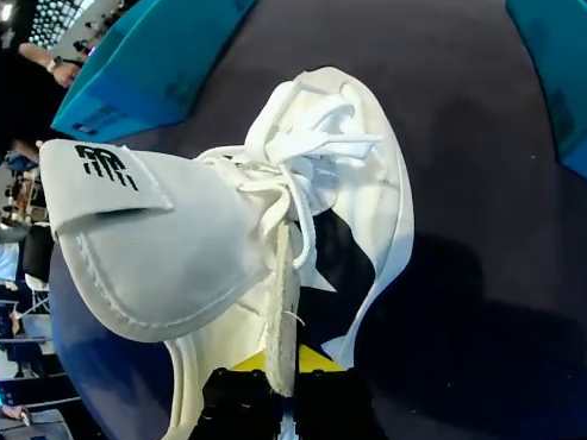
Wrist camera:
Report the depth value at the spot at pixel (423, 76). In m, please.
0.183

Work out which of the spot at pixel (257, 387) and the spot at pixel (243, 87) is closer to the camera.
spot at pixel (257, 387)

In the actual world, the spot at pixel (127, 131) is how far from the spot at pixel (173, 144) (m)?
0.145

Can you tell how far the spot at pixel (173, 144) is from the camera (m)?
0.291

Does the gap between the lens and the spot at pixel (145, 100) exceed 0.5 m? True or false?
false

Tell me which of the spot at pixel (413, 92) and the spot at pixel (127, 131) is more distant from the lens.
spot at pixel (127, 131)

